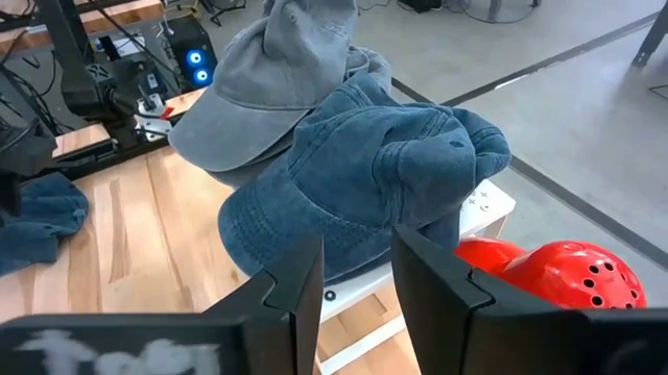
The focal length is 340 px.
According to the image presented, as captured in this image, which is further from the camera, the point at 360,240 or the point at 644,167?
the point at 644,167

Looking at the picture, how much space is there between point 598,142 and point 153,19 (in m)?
2.316

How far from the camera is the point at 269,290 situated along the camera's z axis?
65 mm

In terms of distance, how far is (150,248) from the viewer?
0.523 metres

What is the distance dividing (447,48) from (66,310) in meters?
2.885

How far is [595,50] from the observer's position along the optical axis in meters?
2.497

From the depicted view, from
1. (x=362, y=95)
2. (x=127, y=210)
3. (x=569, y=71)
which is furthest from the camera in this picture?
(x=569, y=71)

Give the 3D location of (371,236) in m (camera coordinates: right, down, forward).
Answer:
(0.029, 0.038, 0.255)

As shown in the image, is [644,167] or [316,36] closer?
[316,36]

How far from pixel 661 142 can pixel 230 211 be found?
2424mm

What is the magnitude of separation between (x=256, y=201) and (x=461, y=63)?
8.728 ft

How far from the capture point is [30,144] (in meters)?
0.408

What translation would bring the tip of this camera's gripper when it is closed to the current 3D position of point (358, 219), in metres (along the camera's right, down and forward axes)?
(0.009, 0.006, 0.140)

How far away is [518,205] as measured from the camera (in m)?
1.615

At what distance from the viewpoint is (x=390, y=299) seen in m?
0.442

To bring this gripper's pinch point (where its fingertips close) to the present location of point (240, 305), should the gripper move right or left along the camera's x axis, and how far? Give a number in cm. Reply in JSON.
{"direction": "left", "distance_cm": 2.7}

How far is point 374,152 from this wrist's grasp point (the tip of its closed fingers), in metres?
0.139

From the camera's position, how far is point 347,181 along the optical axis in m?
0.246

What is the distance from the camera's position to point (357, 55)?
0.380m

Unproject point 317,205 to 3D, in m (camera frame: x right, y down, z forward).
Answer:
(-0.011, 0.015, 0.256)

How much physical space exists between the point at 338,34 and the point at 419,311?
30.8cm

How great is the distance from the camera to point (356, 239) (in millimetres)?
255

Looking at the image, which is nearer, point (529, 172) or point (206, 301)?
point (206, 301)

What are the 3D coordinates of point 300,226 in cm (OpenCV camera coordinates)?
(-2.4, 3.0, 25.3)

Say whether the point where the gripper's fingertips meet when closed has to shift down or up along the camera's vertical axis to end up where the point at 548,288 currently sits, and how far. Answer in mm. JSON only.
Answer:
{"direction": "down", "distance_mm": 33}

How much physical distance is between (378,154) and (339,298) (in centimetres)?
12.3

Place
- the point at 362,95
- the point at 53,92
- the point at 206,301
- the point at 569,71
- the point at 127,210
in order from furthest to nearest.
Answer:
1. the point at 569,71
2. the point at 53,92
3. the point at 127,210
4. the point at 206,301
5. the point at 362,95
